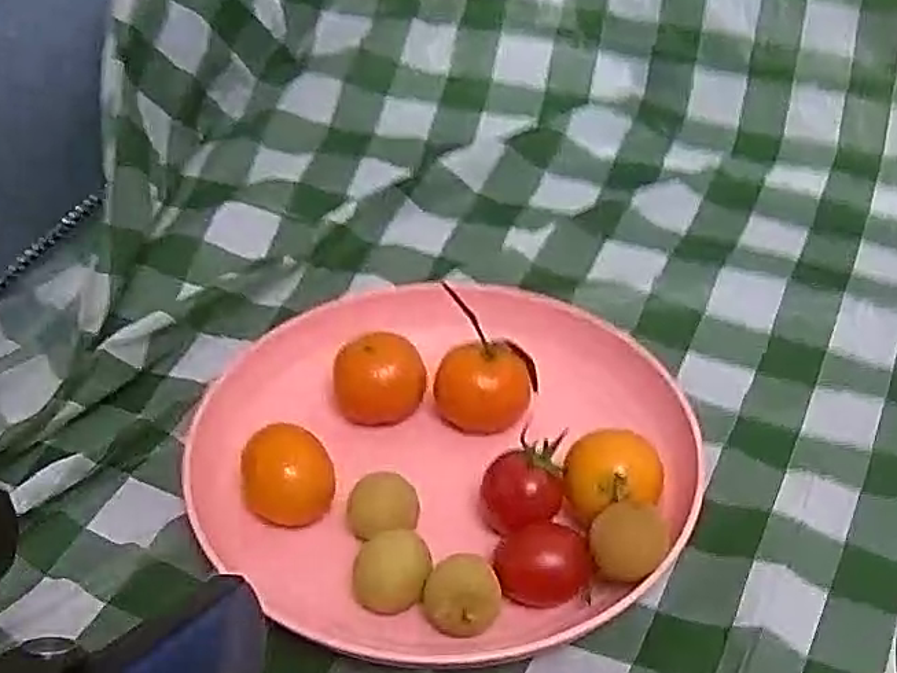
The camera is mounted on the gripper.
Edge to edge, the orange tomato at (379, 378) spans 3.7 cm.
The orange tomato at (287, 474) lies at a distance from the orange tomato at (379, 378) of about 6.2 cm.
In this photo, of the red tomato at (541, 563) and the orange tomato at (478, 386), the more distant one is the orange tomato.
